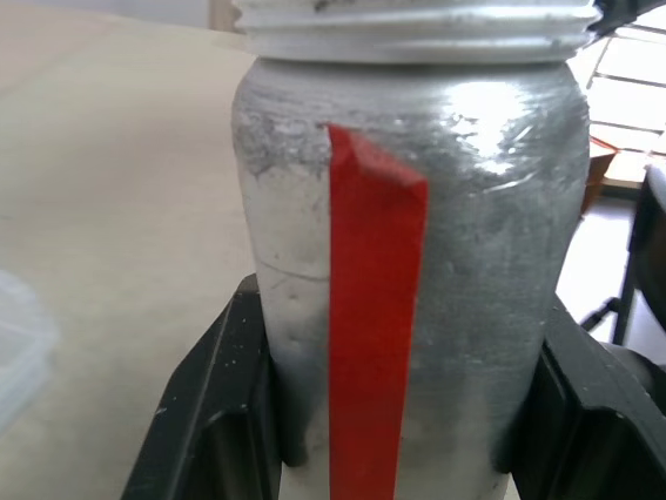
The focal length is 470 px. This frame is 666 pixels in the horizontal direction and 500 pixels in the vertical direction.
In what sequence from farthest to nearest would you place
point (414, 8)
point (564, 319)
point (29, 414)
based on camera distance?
1. point (29, 414)
2. point (564, 319)
3. point (414, 8)

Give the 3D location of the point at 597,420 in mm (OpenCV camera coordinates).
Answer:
(33, 21, 57)

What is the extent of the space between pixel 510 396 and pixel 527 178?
29mm

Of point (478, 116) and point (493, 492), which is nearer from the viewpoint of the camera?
point (478, 116)

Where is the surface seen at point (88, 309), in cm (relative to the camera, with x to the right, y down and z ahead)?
(-10.7, 2.6, 20.3)

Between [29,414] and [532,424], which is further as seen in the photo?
[29,414]

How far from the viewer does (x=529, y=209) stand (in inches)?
2.11

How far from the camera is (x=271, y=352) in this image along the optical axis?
0.216 ft

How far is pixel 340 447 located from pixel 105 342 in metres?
0.16

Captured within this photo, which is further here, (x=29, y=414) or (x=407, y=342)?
(x=29, y=414)

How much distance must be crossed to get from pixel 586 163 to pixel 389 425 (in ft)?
0.14

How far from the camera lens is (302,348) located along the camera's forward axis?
0.06m

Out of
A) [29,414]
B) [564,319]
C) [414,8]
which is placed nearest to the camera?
[414,8]

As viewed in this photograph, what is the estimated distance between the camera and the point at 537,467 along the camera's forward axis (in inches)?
2.56

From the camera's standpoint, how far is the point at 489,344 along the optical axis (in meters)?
0.06

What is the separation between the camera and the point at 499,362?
0.06 metres

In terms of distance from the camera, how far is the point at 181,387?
61 mm

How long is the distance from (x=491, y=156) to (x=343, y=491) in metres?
0.05

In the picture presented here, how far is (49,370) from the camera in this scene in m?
0.18

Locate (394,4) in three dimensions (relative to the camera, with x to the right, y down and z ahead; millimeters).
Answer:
(7, -27, 51)

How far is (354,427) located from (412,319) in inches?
0.71

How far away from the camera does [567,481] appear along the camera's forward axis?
0.204 ft
